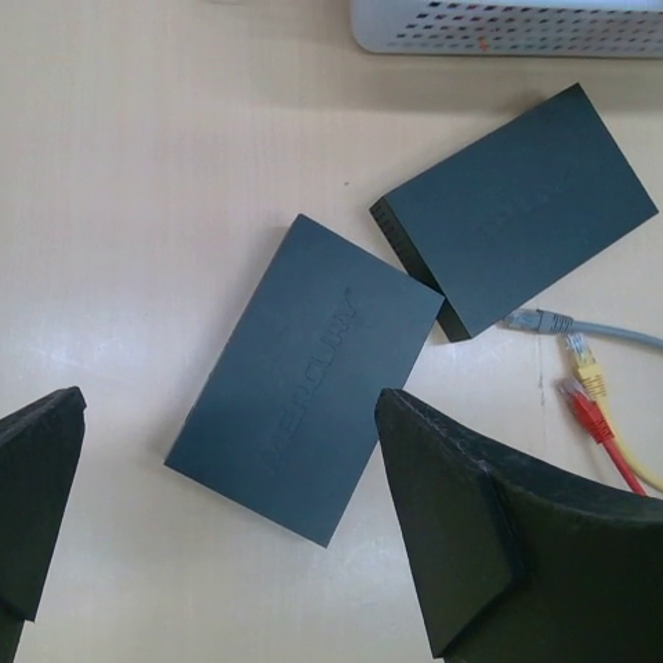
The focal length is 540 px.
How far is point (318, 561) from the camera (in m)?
0.313
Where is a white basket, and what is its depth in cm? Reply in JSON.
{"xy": [638, 28], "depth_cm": 31.6}
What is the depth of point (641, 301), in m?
0.360
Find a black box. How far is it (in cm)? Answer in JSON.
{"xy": [497, 221], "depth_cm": 32.4}
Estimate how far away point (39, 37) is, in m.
0.321
